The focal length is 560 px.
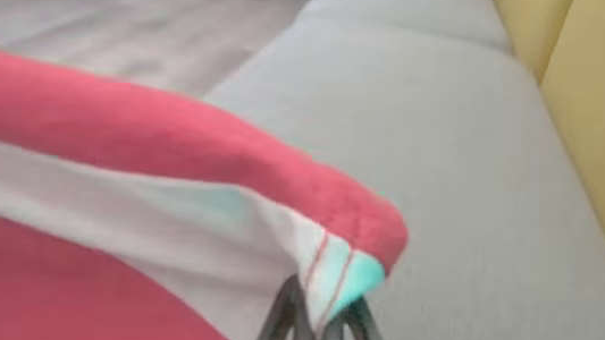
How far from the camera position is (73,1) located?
8.207 ft

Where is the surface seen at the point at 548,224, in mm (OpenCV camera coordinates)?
(267, 60, 597)

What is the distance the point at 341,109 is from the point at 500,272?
1.122 ft

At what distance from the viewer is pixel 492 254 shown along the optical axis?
0.518 meters

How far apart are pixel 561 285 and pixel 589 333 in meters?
0.059

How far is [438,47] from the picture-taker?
1186 millimetres

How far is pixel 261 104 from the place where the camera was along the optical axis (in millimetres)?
756

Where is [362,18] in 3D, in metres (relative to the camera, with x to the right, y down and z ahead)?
(0.141, -0.348, 1.358)

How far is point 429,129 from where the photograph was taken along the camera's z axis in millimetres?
755

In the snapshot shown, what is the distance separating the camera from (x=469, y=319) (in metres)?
0.436

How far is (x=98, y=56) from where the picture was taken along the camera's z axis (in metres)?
1.945

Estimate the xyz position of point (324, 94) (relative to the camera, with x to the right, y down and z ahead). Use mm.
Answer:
(30, -104, 806)

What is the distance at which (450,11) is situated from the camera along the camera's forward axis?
5.270 feet

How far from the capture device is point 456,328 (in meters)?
0.425

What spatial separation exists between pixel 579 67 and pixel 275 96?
0.609 meters
